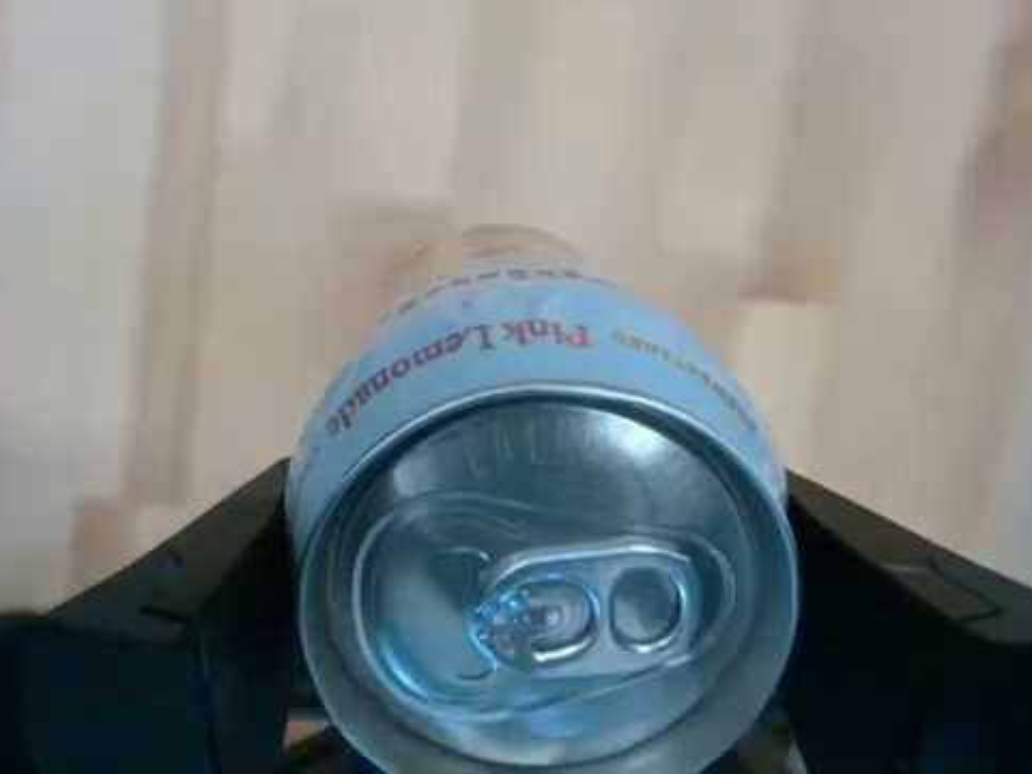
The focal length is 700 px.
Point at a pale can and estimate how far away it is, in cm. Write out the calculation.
Pixel: (540, 536)
Edge pixels: (284, 505), (785, 505)
Size in the image = 785 - 284 = 501 px
Real size ≈ 5.9 cm
Depth = focal length * real size / size in the image = 700 * 5.9 / 501 = 8.2 cm
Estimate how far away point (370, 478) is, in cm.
7.9
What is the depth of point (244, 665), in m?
0.08
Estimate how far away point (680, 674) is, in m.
0.09
